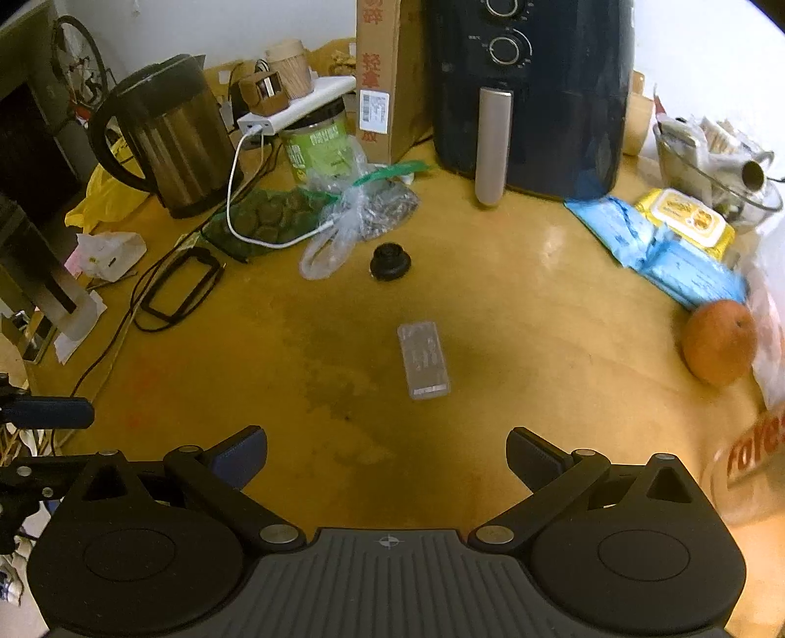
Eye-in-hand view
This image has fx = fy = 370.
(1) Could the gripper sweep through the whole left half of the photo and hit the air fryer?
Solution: no
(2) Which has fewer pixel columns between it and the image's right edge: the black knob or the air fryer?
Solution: the air fryer
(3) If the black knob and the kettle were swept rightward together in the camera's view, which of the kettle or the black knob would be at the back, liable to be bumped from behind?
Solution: the kettle
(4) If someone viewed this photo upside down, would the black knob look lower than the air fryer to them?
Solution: no
